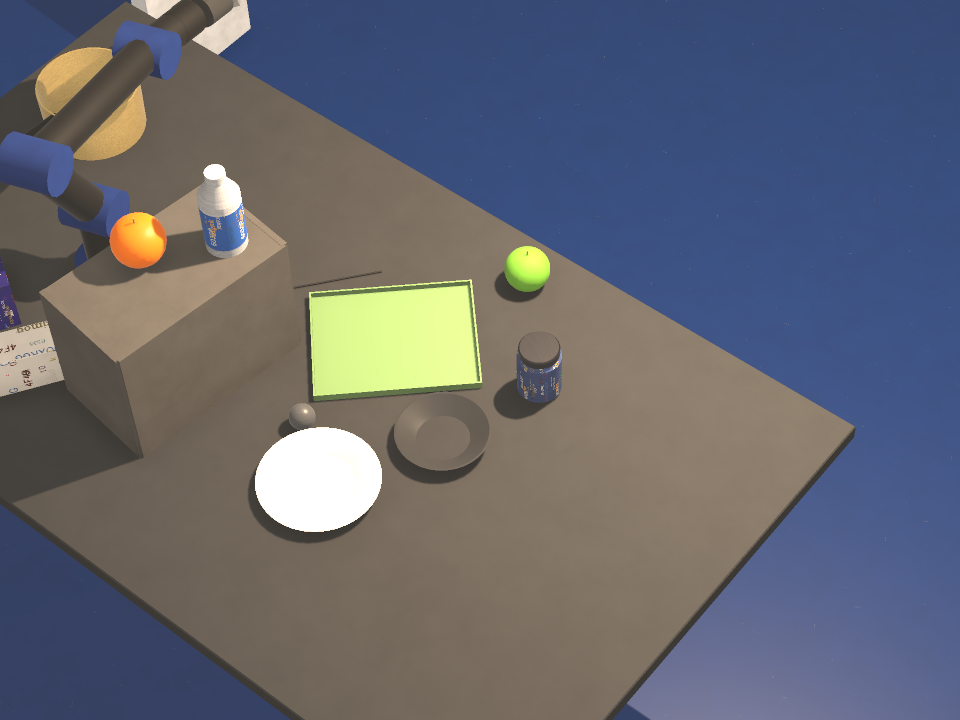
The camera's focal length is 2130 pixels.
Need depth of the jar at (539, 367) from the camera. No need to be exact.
10 ft
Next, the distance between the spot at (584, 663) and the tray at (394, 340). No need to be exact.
2 ft
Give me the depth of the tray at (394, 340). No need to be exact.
11 ft
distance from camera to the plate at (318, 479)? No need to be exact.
10 ft
